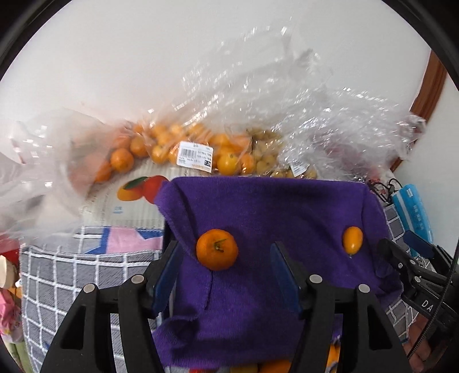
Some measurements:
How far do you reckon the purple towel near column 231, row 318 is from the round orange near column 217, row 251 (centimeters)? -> 7.6 cm or so.
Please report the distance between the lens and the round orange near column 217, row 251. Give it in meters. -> That's 0.160 m.
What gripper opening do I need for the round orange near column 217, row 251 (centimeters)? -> Maybe 4.1 cm.
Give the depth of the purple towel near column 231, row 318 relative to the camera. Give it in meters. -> Close to 0.154 m.
